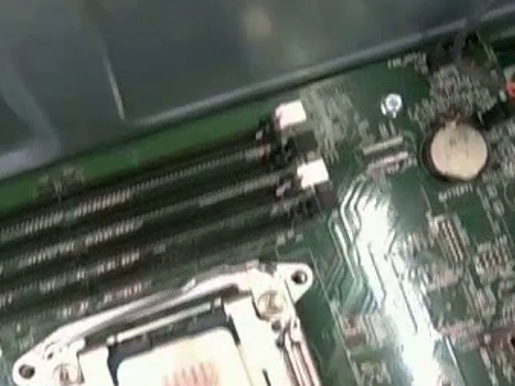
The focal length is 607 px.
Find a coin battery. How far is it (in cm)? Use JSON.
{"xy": [457, 150], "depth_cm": 20.5}
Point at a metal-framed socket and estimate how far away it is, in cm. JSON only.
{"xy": [61, 376], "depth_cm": 19.3}
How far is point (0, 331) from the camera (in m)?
0.197
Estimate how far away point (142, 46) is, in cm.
14.9
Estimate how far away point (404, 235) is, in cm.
20.7
